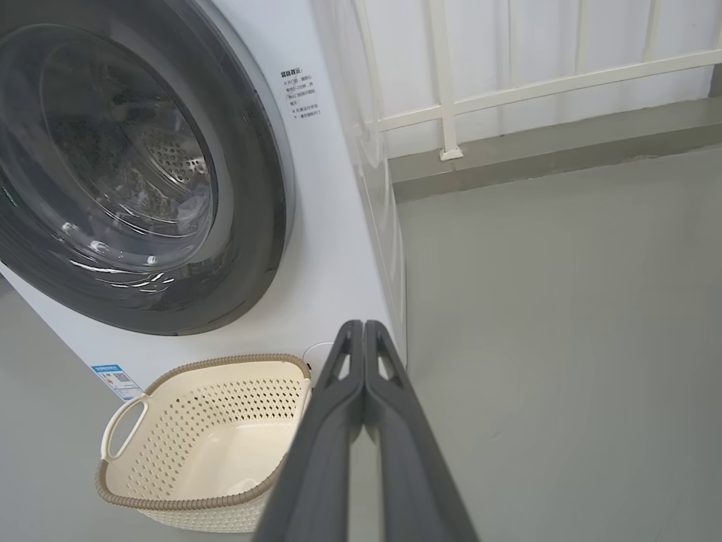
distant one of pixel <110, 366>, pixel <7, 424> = pixel <7, 424>
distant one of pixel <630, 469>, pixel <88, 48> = pixel <630, 469>
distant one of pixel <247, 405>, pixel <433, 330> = pixel <433, 330>
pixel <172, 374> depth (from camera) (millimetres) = 573
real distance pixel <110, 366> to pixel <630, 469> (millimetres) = 803
